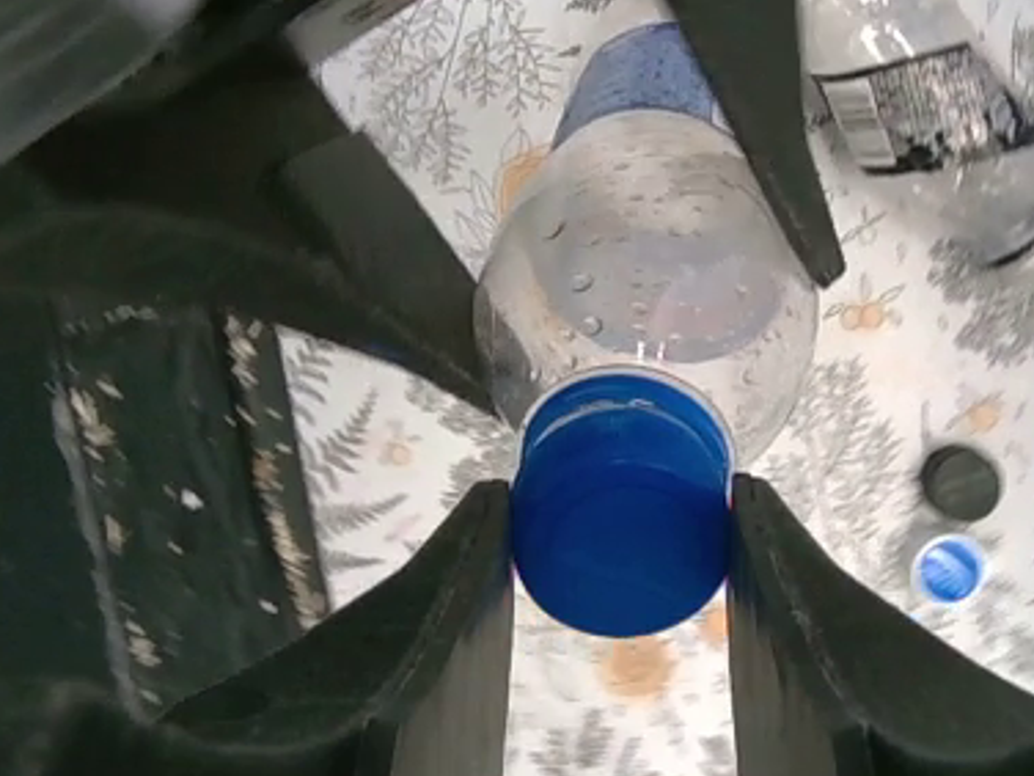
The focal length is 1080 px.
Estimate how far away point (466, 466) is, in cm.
42.8
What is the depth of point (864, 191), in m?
0.423
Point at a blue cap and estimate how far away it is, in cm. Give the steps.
Position in the image: (625, 458)
Endpoints: (621, 372), (621, 637)
Span in pixels = 637 - 372 = 265 px
Actual span ≈ 3.6 cm
Distance from the camera = focal length × actual span / span in pixels = 1080 × 3.6 / 265 = 14.7 cm
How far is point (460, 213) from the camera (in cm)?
42.0
